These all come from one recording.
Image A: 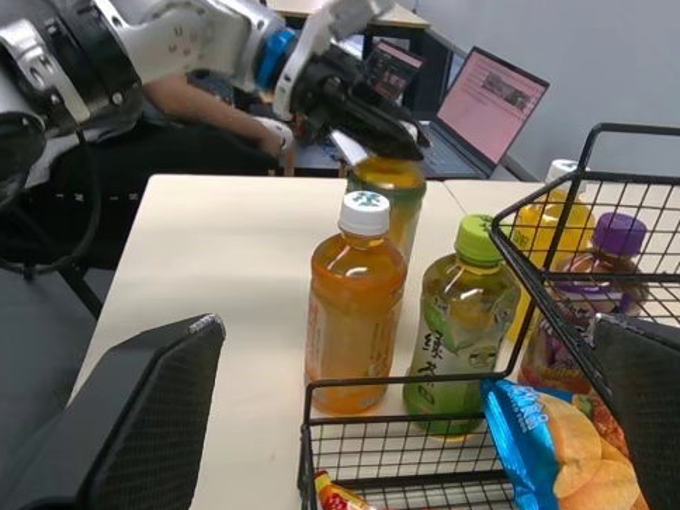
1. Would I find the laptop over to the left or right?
Right.
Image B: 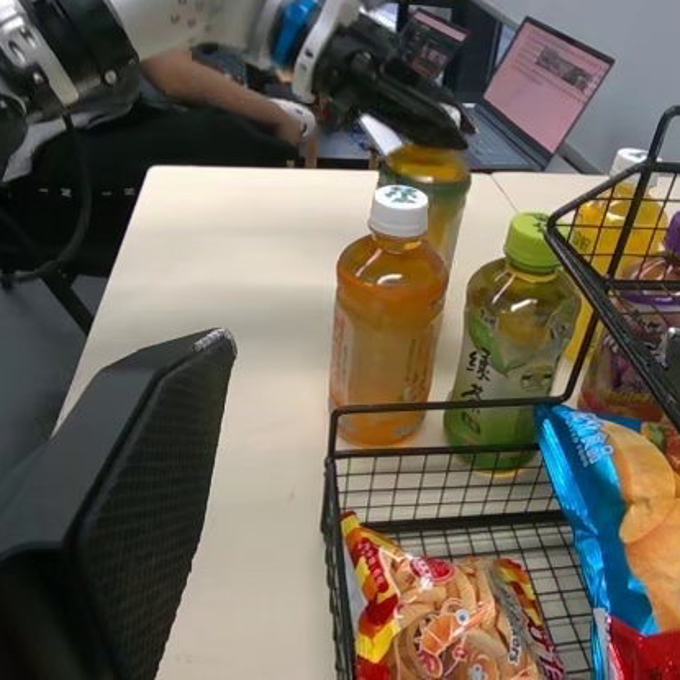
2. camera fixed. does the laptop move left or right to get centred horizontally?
Left.
